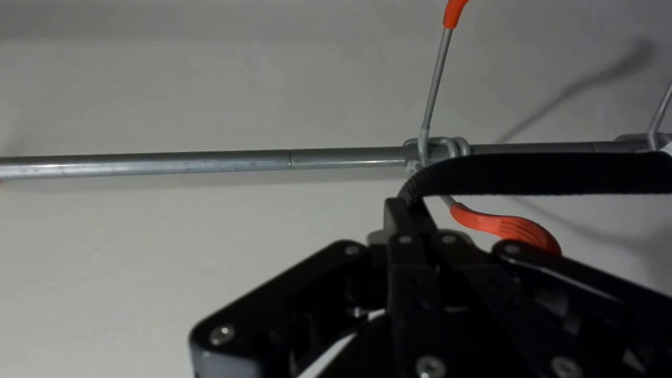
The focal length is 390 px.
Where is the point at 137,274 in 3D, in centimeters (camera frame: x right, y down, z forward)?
(-31.0, 13.0, 59.4)

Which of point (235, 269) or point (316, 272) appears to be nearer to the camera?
point (316, 272)

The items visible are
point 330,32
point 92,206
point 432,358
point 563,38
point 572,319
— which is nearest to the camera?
point 432,358

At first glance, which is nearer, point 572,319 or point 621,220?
point 572,319

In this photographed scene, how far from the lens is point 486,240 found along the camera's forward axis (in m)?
0.695

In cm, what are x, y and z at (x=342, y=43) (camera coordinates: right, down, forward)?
(0.7, -26.9, 70.8)

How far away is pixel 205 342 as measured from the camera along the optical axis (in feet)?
0.272

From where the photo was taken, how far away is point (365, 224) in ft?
2.168

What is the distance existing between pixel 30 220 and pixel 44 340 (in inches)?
7.01

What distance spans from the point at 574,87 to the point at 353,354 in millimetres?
862

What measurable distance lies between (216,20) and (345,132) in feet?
0.985

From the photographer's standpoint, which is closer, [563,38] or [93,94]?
[93,94]

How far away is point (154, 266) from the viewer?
1.967 feet

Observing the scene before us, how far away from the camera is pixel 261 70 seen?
0.677 metres

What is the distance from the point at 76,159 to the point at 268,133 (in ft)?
0.923

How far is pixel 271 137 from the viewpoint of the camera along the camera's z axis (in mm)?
662

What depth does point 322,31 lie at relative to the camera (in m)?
0.705

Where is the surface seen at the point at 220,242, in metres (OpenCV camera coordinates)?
(-0.190, 0.086, 0.621)

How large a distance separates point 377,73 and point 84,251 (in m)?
0.567

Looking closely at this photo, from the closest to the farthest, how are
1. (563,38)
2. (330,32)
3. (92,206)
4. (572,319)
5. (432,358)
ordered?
(432,358) < (572,319) < (92,206) < (330,32) < (563,38)

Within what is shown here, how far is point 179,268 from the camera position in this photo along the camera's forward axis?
606 mm

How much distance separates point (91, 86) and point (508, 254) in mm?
709

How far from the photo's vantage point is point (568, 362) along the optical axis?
7.0cm
